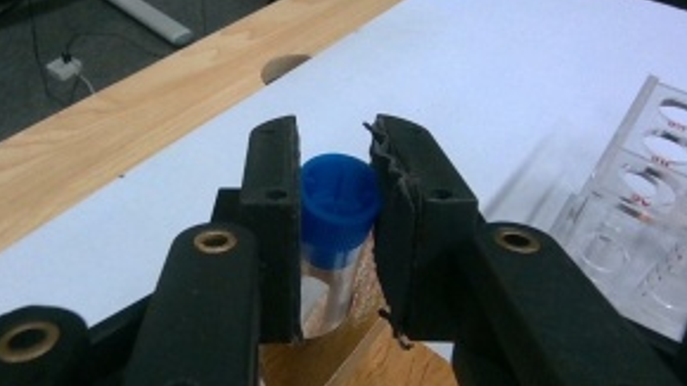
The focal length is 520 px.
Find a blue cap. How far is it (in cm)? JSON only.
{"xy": [339, 197], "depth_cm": 8.9}
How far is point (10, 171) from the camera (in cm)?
29.2
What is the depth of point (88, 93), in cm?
130.9
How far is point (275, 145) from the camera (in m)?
0.090
